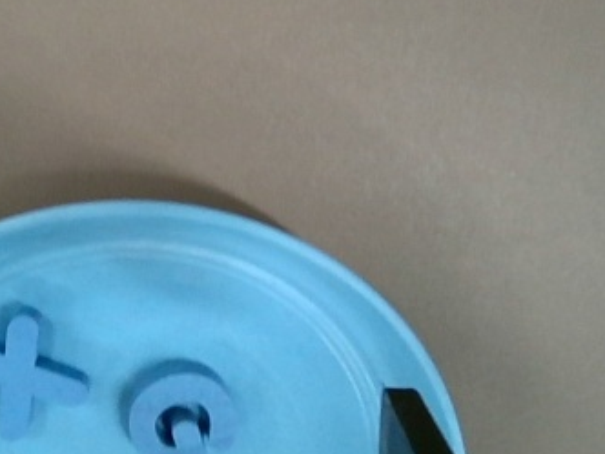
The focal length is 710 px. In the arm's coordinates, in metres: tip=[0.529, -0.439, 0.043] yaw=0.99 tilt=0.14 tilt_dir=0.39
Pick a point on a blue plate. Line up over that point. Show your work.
Blue plate: at (133, 287)
Spot straight below the gripper: (165, 340)
Gap right in the picture ≈ -0.009 m
Gap up in the picture ≈ 0.017 m
Picture right, in the arm's axes = (cos(yaw), sin(yaw)) = (cos(0.99), sin(0.99)) = (0.549, 0.836)
Picture up, in the arm's axes = (-sin(yaw), cos(yaw)) = (-0.836, 0.549)
Move = gap right × picture right + gap up × picture up = -0.009 × (0.549, 0.836) + 0.017 × (-0.836, 0.549) = (-0.019, 0.002) m
Target = tip + move = (0.529, -0.439) + (-0.019, 0.002) = (0.510, -0.437) m
Distance to move = √((-0.019)² + 0.002²) = 0.019 m
Lined up already (within 0.02 m)? 0.019 < 0.02, so yes
